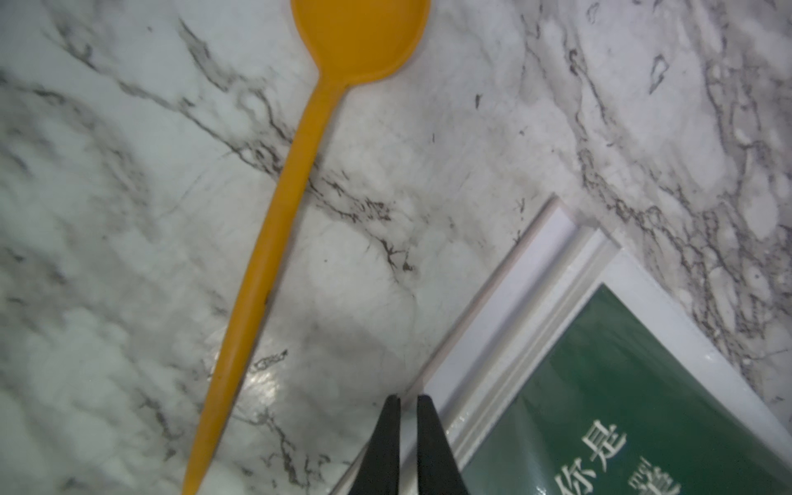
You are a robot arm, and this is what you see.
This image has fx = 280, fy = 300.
Prompt: does the tool need to go right to center on the orange spoon at (278, 214)
Answer yes or no.
Response: no

Prompt: How far forward until the jaws are level with the orange spoon at (278, 214) (cm)? Just the number.
Response: 1.4

